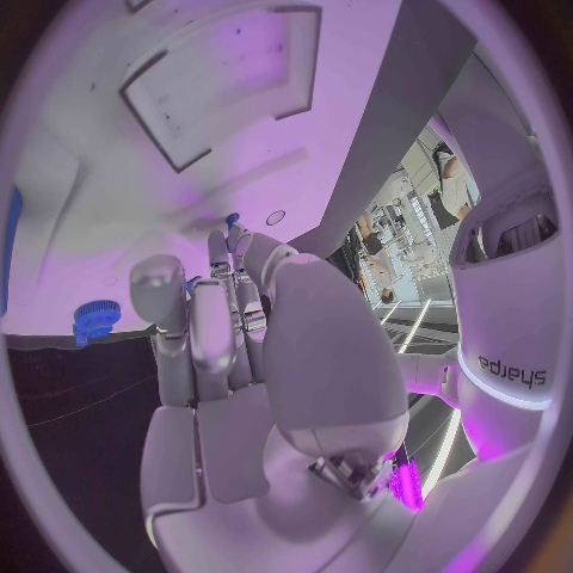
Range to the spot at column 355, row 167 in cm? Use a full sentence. The spot at column 355, row 167 has a depth from the camera of 15.7 centimetres.
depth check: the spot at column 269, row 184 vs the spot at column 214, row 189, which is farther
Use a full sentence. Of the spot at column 269, row 184 and the spot at column 214, row 189, the camera is farther from the spot at column 269, row 184.
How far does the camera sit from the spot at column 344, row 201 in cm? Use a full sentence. The camera sees the spot at column 344, row 201 at a depth of 23.1 centimetres.
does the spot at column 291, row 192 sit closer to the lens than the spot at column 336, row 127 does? no
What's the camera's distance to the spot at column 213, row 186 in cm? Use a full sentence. The spot at column 213, row 186 is at a depth of 9.4 centimetres.
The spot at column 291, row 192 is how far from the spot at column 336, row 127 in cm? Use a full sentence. The Euclidean distance from the spot at column 336, row 127 to the spot at column 291, row 192 measures 6.5 centimetres.
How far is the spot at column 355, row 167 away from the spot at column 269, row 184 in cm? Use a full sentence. The real-world distance between the spot at column 355, row 167 and the spot at column 269, row 184 is approximately 11.3 centimetres.
